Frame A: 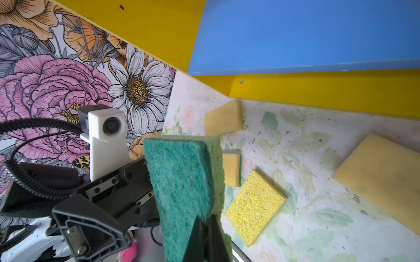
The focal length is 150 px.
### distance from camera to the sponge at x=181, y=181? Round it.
10 cm

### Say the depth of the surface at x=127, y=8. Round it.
22 cm

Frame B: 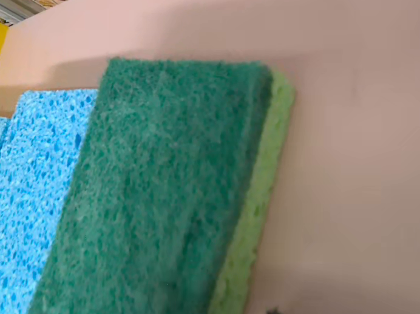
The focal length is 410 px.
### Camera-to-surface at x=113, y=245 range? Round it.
12 cm

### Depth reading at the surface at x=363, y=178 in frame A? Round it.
18 cm

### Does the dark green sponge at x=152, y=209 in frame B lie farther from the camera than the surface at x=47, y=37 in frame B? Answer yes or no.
no

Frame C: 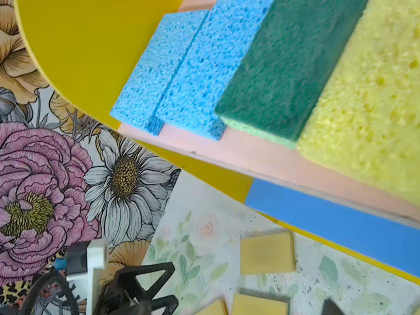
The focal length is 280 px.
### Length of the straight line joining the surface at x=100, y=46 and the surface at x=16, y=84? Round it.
42 cm

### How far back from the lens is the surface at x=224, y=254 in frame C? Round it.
65 cm

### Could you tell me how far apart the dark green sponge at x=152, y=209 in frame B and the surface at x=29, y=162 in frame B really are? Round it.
9 cm

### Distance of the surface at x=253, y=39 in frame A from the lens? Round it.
19 cm

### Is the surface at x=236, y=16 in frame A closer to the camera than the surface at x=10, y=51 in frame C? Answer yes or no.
yes

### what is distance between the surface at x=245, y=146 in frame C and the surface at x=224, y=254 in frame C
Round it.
51 cm

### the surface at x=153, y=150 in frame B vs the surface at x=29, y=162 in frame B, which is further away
the surface at x=29, y=162 in frame B

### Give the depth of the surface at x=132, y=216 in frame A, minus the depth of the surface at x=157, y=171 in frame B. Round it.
7 cm

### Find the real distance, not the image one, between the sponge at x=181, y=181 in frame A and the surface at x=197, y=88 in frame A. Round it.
46 cm

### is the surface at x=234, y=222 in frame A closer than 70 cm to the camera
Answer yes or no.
yes

